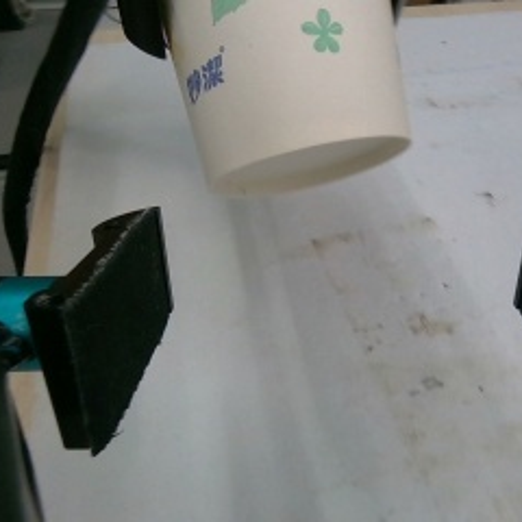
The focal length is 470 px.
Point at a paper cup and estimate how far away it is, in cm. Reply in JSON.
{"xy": [288, 64], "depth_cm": 10.1}
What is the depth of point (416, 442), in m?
0.185
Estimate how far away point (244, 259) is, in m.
0.252
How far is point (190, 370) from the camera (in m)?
0.205
